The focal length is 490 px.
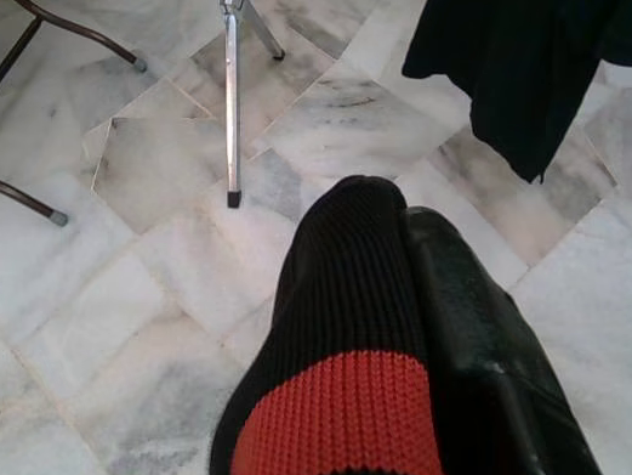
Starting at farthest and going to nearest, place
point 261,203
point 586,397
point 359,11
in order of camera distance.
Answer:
point 359,11, point 261,203, point 586,397

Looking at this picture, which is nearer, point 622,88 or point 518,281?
point 518,281

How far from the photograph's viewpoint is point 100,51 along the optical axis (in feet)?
3.95

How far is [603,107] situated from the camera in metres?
1.10

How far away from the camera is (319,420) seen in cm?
7.4

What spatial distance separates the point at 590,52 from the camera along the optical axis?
2.008 feet

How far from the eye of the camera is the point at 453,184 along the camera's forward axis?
38.50 inches

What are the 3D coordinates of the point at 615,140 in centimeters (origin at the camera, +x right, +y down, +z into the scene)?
(64.3, -20.8, 104.4)

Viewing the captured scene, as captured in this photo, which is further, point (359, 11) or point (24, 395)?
point (359, 11)

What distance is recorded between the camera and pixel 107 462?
750 millimetres

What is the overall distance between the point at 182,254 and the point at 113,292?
0.462 feet

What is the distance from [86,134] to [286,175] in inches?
18.06

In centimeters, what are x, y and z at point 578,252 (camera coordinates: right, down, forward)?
(48.7, 2.8, 90.1)

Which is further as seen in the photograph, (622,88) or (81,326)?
(622,88)

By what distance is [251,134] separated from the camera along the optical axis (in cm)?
105.5

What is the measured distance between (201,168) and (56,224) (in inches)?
11.95

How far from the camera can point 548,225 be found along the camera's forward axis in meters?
0.93

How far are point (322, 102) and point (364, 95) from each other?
3.94 inches

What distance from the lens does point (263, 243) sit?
0.92 meters

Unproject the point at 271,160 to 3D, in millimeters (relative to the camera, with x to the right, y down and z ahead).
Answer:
(-95, -158, 1016)

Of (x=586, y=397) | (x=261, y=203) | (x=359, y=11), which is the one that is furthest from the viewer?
(x=359, y=11)

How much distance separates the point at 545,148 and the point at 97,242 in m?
0.82

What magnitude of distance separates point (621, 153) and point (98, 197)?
108.8cm
